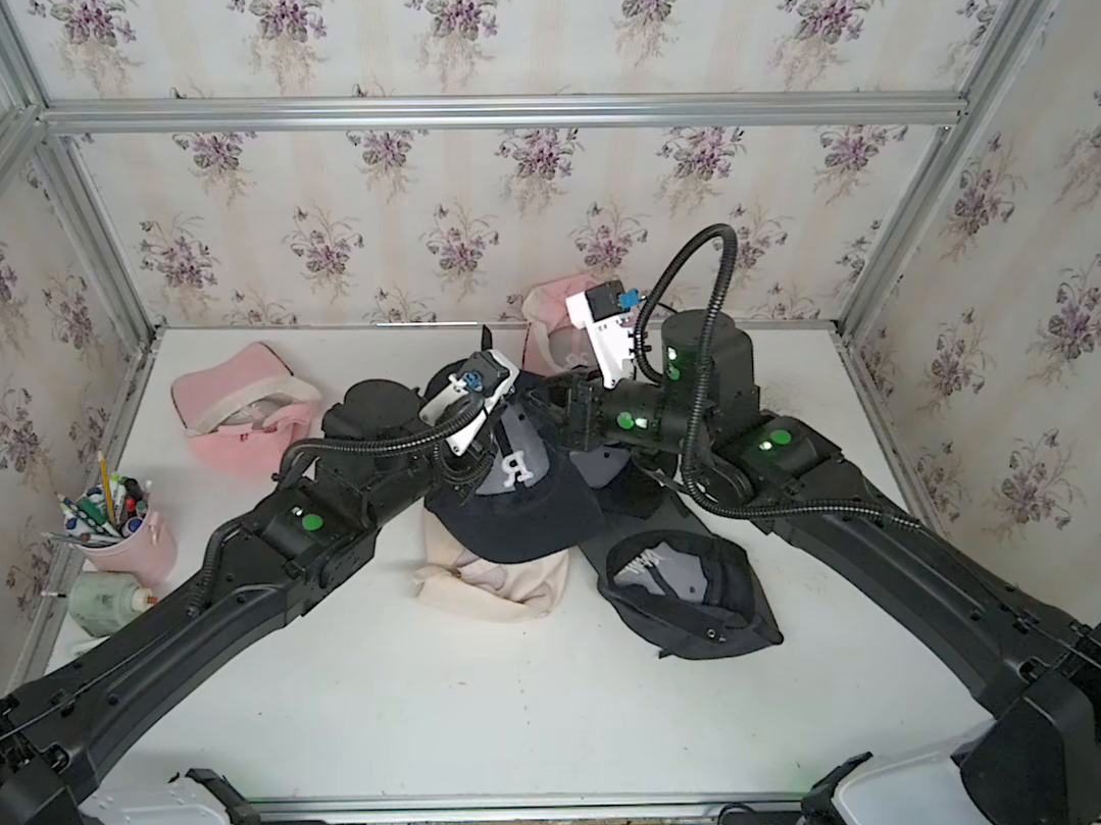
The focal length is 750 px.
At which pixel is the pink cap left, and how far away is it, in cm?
(243, 414), 111.5 cm
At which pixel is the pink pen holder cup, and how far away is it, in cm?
(114, 525), 90.5 cm
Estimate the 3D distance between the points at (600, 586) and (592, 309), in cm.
39.4
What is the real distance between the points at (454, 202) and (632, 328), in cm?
54.7
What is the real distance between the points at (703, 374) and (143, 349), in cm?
102.9
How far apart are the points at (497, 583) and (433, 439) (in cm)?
49.4
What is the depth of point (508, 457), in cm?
84.5
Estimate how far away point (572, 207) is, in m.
1.129
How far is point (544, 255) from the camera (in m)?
1.185
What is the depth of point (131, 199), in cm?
109.0
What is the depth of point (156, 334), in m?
1.257
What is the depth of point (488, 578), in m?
0.939
